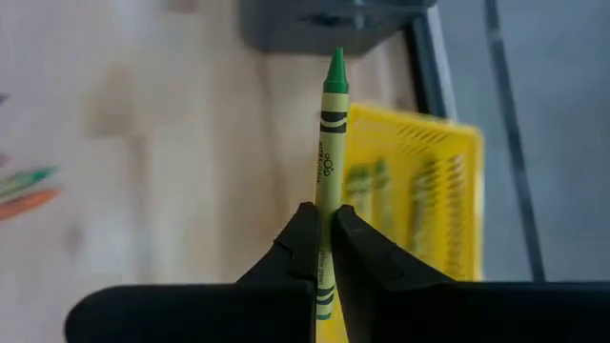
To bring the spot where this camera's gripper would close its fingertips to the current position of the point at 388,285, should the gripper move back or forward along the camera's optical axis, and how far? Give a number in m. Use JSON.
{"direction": "back", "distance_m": 0.050}

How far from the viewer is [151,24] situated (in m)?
0.23

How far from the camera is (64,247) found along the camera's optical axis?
7.95 inches

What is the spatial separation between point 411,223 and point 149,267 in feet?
0.67

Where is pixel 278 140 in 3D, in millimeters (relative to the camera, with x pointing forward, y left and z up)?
(249, 19, 23)

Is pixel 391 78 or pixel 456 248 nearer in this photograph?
pixel 456 248

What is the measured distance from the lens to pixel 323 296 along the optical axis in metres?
0.10

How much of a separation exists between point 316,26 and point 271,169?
109mm

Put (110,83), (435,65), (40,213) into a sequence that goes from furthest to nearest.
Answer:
(435,65)
(110,83)
(40,213)

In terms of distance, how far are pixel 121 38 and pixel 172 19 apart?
0.130ft

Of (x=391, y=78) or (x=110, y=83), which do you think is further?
(x=391, y=78)

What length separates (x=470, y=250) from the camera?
0.22 m

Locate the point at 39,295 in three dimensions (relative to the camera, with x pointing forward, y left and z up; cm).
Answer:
(19.6, 16.7, -8.0)

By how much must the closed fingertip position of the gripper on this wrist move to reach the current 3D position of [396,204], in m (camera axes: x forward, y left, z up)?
(0.154, -0.068, -0.011)

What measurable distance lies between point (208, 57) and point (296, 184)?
0.12 m

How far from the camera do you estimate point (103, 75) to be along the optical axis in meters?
0.22

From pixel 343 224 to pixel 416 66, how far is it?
24.5 cm

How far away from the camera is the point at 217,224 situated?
0.751ft

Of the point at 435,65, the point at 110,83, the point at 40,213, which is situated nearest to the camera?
the point at 40,213

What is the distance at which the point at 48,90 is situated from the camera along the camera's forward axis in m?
0.21

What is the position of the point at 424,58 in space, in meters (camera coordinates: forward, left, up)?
(0.279, -0.110, 0.100)

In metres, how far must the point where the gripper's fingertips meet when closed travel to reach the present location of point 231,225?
0.14

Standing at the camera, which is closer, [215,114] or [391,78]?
[215,114]

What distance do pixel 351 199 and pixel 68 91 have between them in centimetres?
21.9

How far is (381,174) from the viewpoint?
0.26 metres

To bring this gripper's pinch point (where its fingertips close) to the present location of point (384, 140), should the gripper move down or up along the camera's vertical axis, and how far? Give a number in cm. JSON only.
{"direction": "up", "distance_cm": 4.2}

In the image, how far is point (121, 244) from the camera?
0.21 meters
